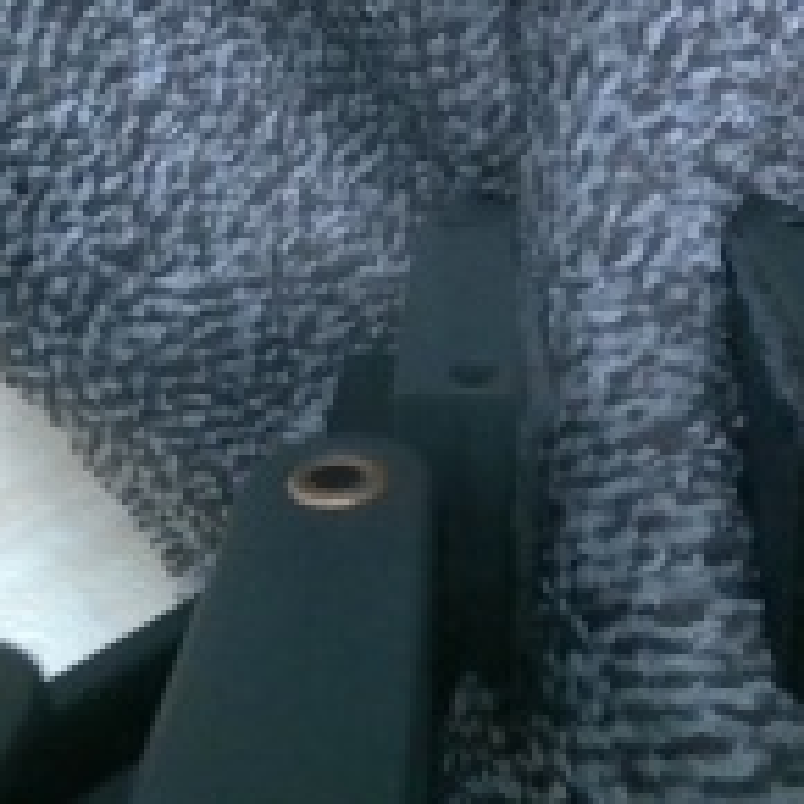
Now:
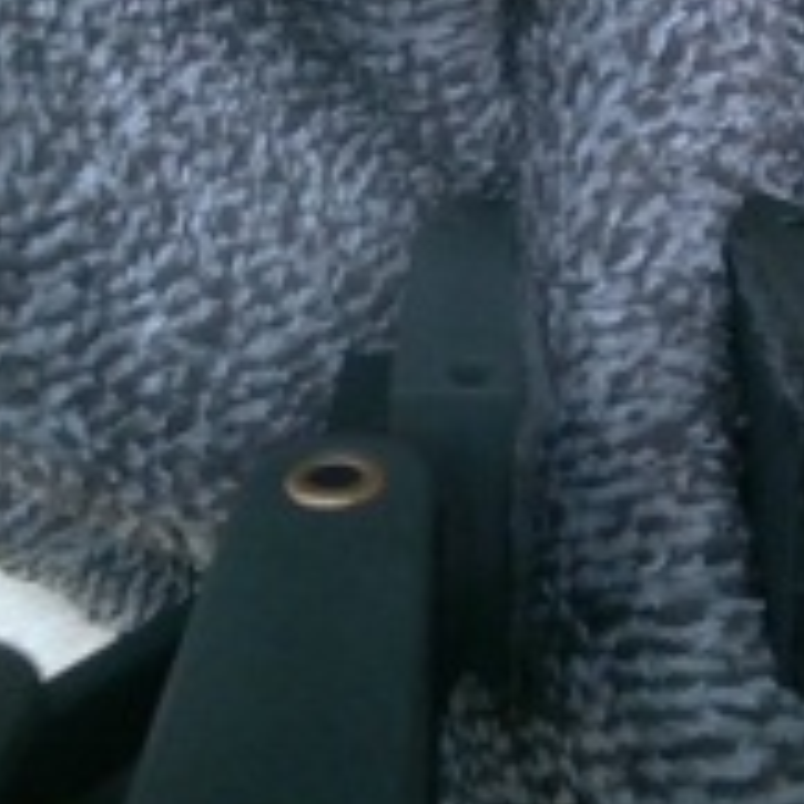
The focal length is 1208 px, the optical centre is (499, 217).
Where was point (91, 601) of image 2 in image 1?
out of view
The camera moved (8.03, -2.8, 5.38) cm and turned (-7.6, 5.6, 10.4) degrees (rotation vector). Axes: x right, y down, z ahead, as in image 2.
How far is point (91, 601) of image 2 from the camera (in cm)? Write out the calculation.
Same point in image 1: out of view, so can't triangulate
Depth by eye ≈ 9.3 cm
